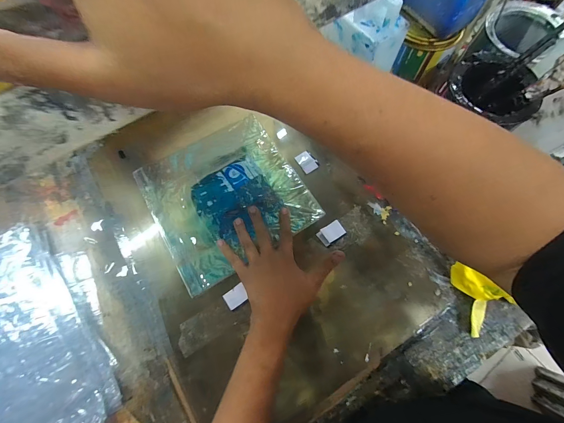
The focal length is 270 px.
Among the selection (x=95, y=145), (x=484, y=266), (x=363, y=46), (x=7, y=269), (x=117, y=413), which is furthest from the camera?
(x=95, y=145)

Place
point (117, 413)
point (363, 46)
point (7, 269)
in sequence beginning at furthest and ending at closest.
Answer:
point (7, 269) → point (117, 413) → point (363, 46)

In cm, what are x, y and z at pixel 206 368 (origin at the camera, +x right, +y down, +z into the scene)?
(-11.0, 22.6, 39.5)

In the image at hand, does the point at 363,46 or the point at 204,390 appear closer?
the point at 363,46

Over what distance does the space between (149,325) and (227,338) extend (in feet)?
0.393

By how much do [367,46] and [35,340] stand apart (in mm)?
600

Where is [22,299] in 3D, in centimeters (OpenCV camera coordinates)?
(-39.0, 13.3, 41.1)

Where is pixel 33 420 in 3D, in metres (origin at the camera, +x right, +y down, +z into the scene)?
(-0.331, 0.279, 0.365)

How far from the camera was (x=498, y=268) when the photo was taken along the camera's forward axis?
20.2 cm

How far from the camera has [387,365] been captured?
390 millimetres

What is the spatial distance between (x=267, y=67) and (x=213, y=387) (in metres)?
0.419

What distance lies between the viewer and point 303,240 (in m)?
0.445

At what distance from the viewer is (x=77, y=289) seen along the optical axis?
1.397ft

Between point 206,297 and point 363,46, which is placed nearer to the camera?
point 363,46

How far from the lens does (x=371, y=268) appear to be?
1.447 feet

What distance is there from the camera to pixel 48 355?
1.257 ft

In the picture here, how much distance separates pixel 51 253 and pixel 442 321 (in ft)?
2.013

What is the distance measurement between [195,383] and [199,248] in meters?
0.192

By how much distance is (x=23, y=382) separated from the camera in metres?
0.375

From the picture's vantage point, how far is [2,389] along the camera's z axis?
37.5 centimetres

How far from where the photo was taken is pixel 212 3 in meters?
0.119

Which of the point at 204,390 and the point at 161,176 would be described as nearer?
the point at 204,390

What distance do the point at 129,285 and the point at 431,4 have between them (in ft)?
1.889
